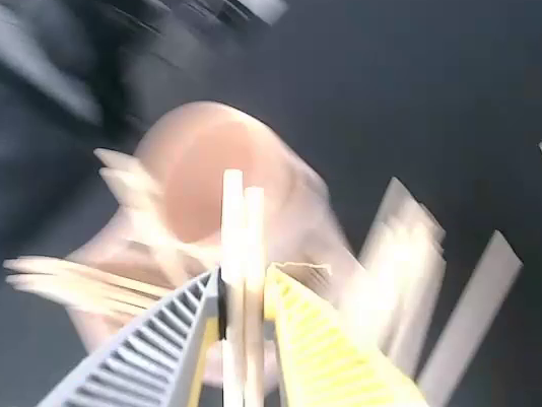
Which of these two is further from the camera: the spot at column 82, row 104, the spot at column 530, row 147?
A: the spot at column 82, row 104
B: the spot at column 530, row 147
A
how far away is the spot at column 365, row 158 from the camera in this shot
A: 718 mm
B: 439 mm
C: 1174 mm
D: 269 mm
B
Find the distance between the spot at column 44, row 166 and the camera.
A: 648 mm
B: 416 mm
A
How long would a straight line from the spot at column 396, row 308 to the spot at column 329, row 357 be?
A: 168 mm
B: 506 mm
C: 97 mm
D: 291 mm
D
